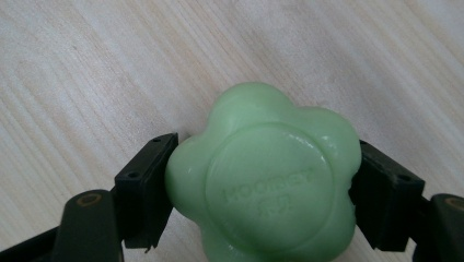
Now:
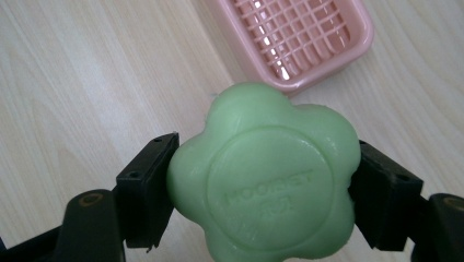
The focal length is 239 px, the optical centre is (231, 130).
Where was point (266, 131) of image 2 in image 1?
moved
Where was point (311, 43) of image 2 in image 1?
out of view
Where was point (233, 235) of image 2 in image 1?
moved
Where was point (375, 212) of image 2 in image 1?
on the gripper
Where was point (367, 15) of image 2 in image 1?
out of view
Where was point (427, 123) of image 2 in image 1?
out of view
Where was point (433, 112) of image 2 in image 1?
out of view
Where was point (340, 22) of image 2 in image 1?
out of view
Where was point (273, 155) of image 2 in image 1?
moved
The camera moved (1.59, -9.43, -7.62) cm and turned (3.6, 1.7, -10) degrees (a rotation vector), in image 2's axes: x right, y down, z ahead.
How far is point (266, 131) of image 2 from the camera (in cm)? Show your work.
In image 1: it moved, so can't triangulate
Depth ≈ 6.4 cm
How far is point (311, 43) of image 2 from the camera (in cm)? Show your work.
In image 1: out of view, so can't triangulate
Depth ≈ 17.3 cm
